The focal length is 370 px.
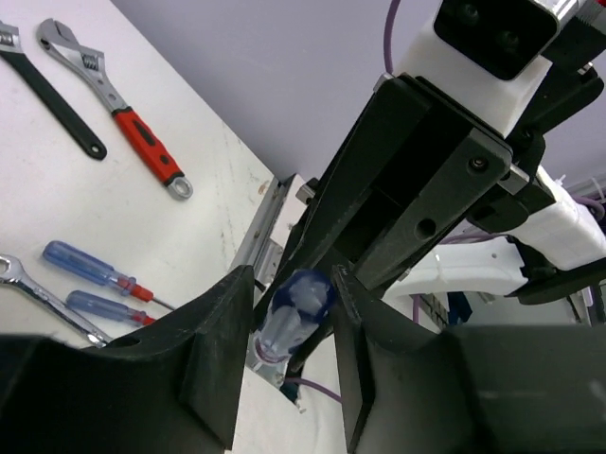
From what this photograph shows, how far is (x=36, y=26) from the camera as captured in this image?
0.413 metres

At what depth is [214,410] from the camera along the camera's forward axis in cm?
8.5

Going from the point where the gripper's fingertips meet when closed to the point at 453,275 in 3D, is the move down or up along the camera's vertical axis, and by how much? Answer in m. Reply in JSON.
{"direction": "down", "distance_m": 0.036}

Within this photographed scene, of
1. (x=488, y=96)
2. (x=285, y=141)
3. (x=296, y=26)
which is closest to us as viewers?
(x=488, y=96)

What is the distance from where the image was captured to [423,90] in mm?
153

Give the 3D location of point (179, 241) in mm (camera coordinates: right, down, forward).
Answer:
(-151, 12, 443)

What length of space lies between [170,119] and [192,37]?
0.540 feet

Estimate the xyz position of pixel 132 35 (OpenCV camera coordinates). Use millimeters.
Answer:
(-253, -286, 531)

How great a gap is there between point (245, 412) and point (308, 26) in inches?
20.96

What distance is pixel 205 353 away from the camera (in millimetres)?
78

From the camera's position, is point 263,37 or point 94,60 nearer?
point 94,60

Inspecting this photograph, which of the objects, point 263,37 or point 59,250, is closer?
point 59,250

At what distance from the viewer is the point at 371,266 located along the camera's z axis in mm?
161

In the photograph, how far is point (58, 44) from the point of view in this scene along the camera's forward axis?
1.343ft

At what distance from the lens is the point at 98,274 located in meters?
0.337

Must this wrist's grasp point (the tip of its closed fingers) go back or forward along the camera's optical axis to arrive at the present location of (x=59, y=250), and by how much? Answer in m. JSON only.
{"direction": "forward", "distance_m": 0.169}

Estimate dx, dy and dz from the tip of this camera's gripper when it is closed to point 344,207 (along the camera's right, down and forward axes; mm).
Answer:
(22, -27, 11)

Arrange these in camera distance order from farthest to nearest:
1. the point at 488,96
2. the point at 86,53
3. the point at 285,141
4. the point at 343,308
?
the point at 285,141, the point at 86,53, the point at 488,96, the point at 343,308

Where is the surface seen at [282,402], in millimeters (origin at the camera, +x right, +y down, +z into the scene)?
(-28, 209, 450)

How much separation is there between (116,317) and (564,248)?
45.4 cm

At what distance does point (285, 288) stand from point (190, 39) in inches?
22.53

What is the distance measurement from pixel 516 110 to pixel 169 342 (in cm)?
15.8

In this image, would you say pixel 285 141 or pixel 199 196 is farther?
pixel 285 141

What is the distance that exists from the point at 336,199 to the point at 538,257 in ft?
1.267

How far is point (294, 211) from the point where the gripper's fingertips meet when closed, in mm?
508

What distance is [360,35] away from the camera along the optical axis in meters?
0.547

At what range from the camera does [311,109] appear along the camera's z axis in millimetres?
626
